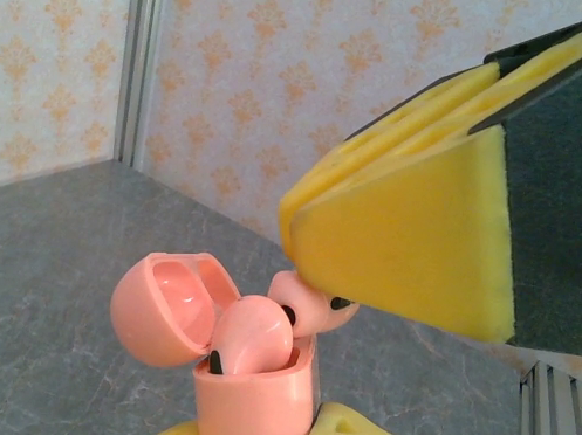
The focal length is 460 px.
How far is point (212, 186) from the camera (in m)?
0.777
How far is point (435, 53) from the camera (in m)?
0.552
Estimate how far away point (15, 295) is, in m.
0.463
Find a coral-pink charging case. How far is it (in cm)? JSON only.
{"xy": [179, 324], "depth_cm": 8.8}
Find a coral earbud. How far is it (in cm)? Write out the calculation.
Pixel: (252, 337)
Endpoints: (213, 335), (293, 335)
Apparent span = 293 - 213 = 80 px
Physical span ≈ 1.4 cm
Depth = focal length · physical span / apparent span = 460 · 1.4 / 80 = 8.1 cm
